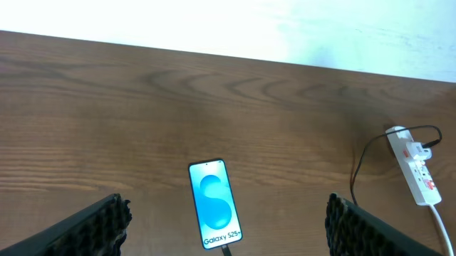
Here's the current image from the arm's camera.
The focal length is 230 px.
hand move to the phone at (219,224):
2 centimeters to the left / 27 centimeters down / 23 centimeters forward
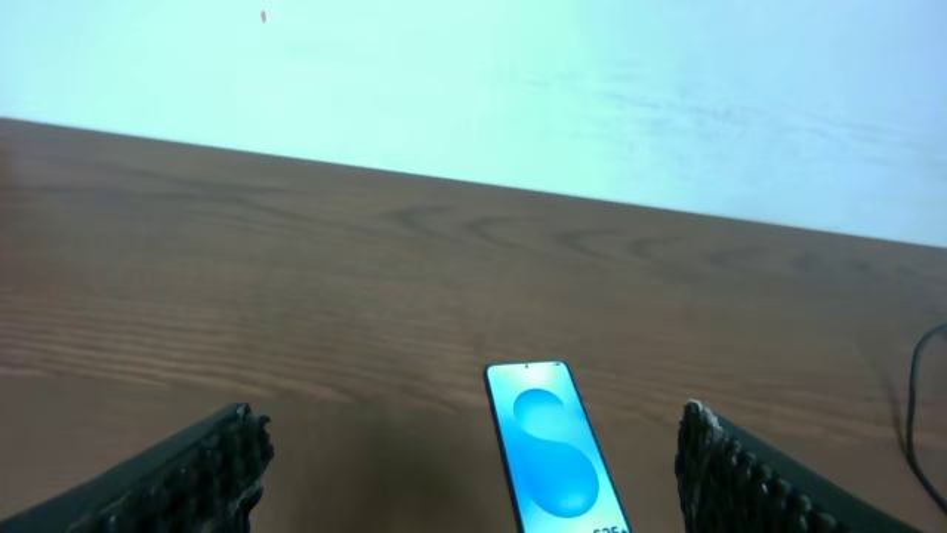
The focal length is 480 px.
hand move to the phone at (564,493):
6 centimeters to the right / 22 centimeters down / 16 centimeters forward
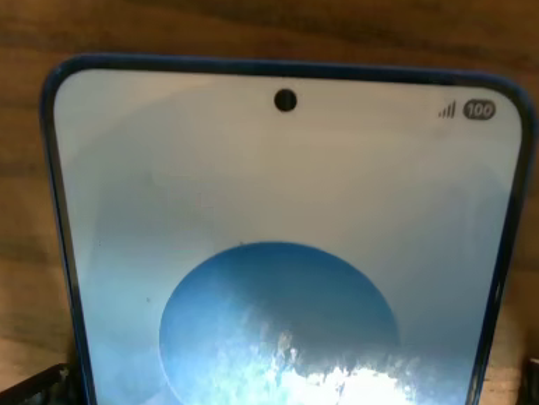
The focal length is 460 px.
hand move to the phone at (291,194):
0 centimeters to the left / 5 centimeters up / 0 centimeters back
